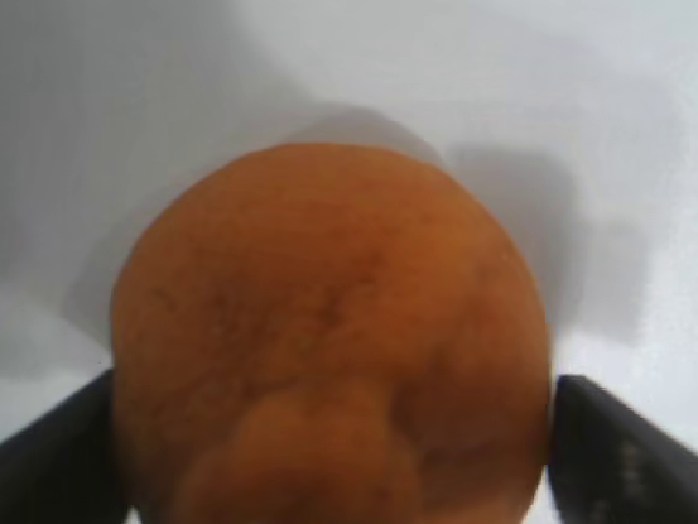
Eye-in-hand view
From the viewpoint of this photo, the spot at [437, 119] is 123 millimetres away.
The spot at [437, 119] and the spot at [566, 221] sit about 32 millimetres from each other.
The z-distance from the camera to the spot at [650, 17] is 115 millimetres.
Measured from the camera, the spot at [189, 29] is 122 millimetres away.
